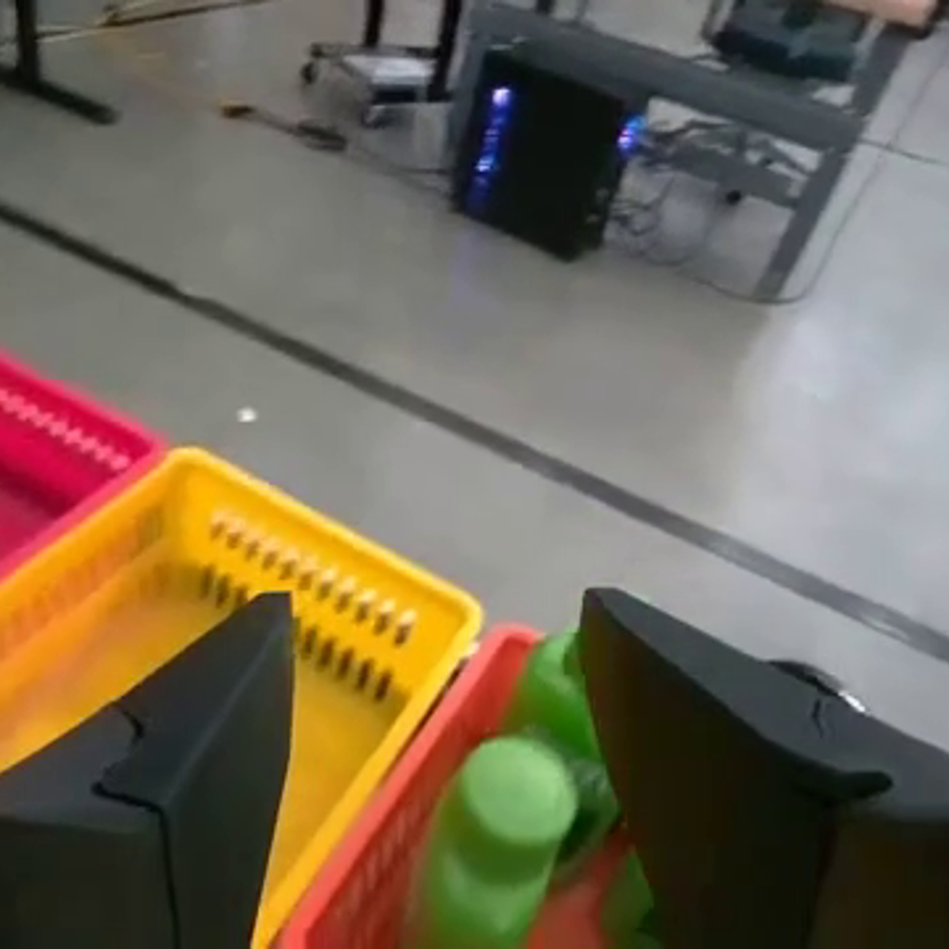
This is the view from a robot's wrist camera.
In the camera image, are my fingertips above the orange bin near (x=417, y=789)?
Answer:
yes
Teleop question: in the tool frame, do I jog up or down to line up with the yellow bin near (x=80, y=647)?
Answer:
down
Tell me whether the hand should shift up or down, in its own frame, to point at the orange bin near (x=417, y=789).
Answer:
down
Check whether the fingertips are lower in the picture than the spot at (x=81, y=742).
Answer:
no
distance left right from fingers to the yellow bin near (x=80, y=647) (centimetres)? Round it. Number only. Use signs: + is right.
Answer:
-10
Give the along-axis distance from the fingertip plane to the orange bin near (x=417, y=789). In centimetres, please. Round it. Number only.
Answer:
7
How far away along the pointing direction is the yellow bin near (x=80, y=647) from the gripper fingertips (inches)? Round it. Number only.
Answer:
5
